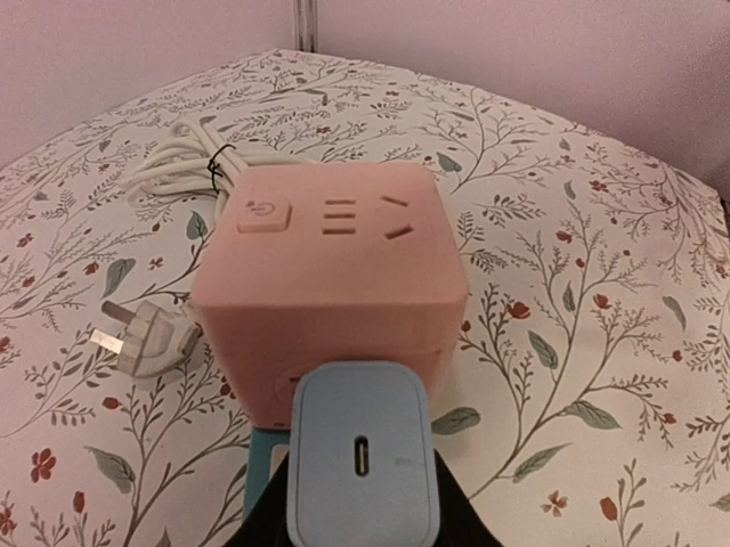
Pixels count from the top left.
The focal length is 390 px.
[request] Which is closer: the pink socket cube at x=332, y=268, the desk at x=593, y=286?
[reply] The pink socket cube
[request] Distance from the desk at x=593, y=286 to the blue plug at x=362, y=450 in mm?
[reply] Roughly 193mm
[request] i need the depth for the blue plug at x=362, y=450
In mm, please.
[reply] Roughly 69mm
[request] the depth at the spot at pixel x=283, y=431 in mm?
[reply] Roughly 108mm
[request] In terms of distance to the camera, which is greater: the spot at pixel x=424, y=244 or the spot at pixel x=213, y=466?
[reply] The spot at pixel x=213, y=466
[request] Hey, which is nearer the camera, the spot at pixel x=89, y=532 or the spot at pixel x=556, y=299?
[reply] The spot at pixel x=89, y=532
